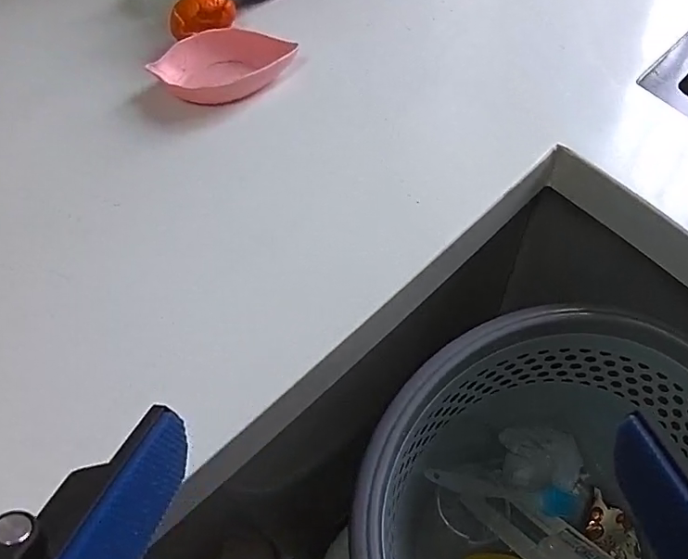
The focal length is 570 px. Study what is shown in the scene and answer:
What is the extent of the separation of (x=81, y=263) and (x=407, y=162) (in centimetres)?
18.8

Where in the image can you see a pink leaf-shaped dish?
[222,76]

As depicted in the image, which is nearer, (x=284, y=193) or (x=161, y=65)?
(x=284, y=193)

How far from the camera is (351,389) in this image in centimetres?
32.4

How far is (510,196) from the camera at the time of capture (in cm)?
29.9

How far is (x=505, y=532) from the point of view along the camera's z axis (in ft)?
1.49

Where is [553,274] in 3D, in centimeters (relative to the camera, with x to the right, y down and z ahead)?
(16.4, -0.3, 42.6)

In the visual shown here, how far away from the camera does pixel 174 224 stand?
296 mm

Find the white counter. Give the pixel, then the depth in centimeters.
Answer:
(49,229), 30.1 centimeters

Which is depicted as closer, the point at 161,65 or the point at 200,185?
the point at 200,185

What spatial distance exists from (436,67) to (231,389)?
0.784 ft

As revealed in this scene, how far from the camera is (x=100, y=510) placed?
0.08m

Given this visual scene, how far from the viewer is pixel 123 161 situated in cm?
32.3

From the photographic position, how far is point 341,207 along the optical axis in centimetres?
29.3

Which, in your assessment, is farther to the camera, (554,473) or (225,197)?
(554,473)

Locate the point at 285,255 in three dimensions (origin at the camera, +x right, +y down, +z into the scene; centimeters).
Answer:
(-2.9, -1.2, 28.0)

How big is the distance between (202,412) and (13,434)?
103 millimetres

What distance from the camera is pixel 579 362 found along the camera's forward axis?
364 millimetres

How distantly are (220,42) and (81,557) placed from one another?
34.8 centimetres
